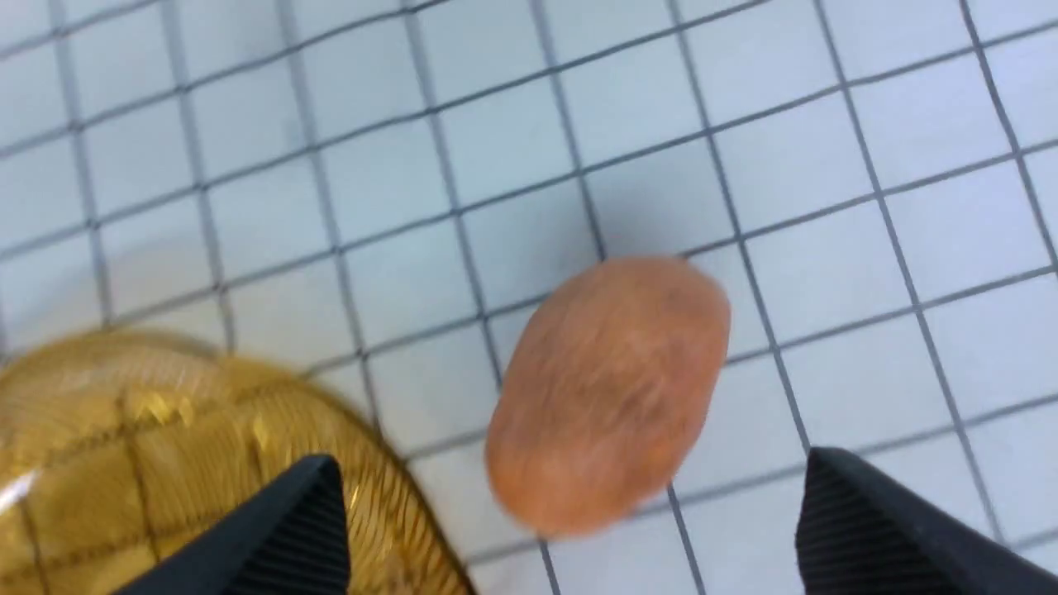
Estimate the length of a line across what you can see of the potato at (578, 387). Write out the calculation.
Actual size ~ 5.7 cm
Opposite edges: (509, 365), (702, 427)
Size in pixels = sqrt((702 - 509)**2 + (427 - 365)**2) = 203 px
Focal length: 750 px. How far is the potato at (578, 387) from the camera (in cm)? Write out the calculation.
Depth = focal length * actual size / size in pixels = 750 * 5.7 / 203 = 21.1 cm
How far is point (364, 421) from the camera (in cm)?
26.8
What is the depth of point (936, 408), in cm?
23.9
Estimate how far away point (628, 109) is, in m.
0.266
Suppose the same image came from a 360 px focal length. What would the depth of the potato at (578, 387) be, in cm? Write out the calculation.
Depth = focal length * actual size / size in pixels = 360 * 5.7 / 203 = 10.1 cm
